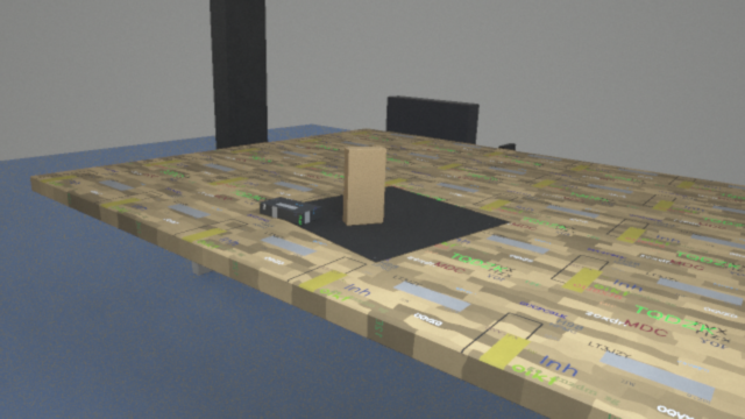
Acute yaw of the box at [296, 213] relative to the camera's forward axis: 56°
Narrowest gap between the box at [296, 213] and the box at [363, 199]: 3.5 cm
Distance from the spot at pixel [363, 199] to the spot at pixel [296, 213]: 9.9 cm
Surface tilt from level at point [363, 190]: 90°
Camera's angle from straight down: 73°
